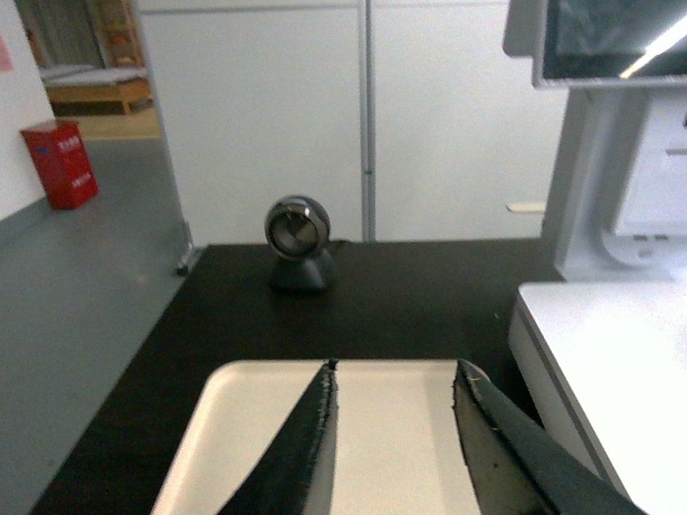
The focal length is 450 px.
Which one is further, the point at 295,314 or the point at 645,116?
the point at 295,314

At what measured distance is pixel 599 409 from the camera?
0.329 metres

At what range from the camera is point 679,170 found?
0.454m

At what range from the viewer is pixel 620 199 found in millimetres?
473

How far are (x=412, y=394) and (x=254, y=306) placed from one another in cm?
26.2

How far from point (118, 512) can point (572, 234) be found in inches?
21.50

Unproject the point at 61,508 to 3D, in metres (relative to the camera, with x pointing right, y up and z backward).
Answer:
(-0.236, -0.212, -0.374)

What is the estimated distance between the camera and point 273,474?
0.067 m

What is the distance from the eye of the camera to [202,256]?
74.8 cm

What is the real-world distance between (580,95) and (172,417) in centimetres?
55.5

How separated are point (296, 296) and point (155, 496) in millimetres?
312

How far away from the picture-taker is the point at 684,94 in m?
0.425

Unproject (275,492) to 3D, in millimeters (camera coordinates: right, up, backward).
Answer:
(-10, -34, -63)

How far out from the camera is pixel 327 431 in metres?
0.084

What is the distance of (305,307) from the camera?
2.014 ft

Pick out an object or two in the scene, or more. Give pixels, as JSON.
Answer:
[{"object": "beige tray", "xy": [388, 439]}]

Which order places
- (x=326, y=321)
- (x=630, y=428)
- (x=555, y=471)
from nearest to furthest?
1. (x=555, y=471)
2. (x=630, y=428)
3. (x=326, y=321)

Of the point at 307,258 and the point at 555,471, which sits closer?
the point at 555,471
